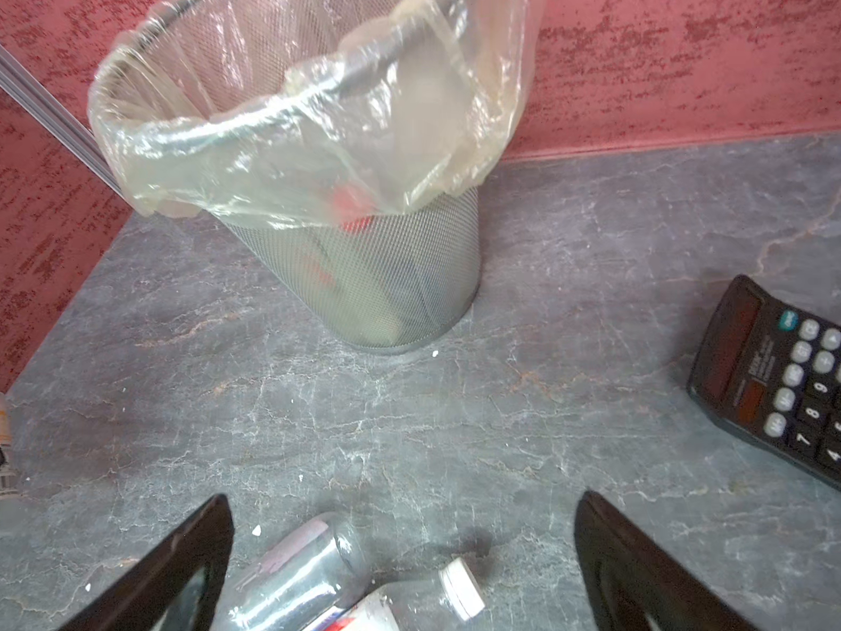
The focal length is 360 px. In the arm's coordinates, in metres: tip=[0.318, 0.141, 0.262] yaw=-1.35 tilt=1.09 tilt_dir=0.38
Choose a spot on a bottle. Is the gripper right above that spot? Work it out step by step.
Bottle: pixel (427, 608)
Spot straight below the gripper: (484, 552)
Error right in the picture ≈ -0.046 m
Error up in the picture ≈ -0.034 m
Picture right, in the arm's axes = (cos(yaw), sin(yaw)) = (cos(-1.35), sin(-1.35)) = (0.219, -0.976)
Picture up, in the arm's axes = (-sin(yaw), cos(yaw)) = (0.976, 0.219)
Move = error right × picture right + error up × picture up = -0.046 × (0.219, -0.976) + (-0.034) × (0.976, 0.219) = (-0.043, 0.037) m
Goal = tip + move = (0.318, 0.141) + (-0.043, 0.037) = (0.275, 0.178) m
Length of the move = √((-0.043)² + 0.037²) = 0.057 m
Lined up (within 0.02 m)? 0.057 ≥ 0.02, so no
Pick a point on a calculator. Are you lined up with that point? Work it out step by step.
Calculator: pixel (804, 387)
Spot straight below the gripper: (484, 552)
Error right in the picture ≈ 0.253 m
Error up in the picture ≈ 0.093 m
Picture right, in the arm's axes = (cos(yaw), sin(yaw)) = (cos(-1.35), sin(-1.35)) = (0.219, -0.976)
Picture up, in the arm's axes = (-sin(yaw), cos(yaw)) = (0.976, 0.219)
Move = error right × picture right + error up × picture up = 0.253 × (0.219, -0.976) + 0.093 × (0.976, 0.219) = (0.146, -0.227) m
Goal = tip + move = (0.318, 0.141) + (0.146, -0.227) = (0.464, -0.086) m
Length of the move = √(0.146² + (-0.227)²) = 0.270 m
Lined up (within 0.02 m)? 0.270 ≥ 0.02, so no
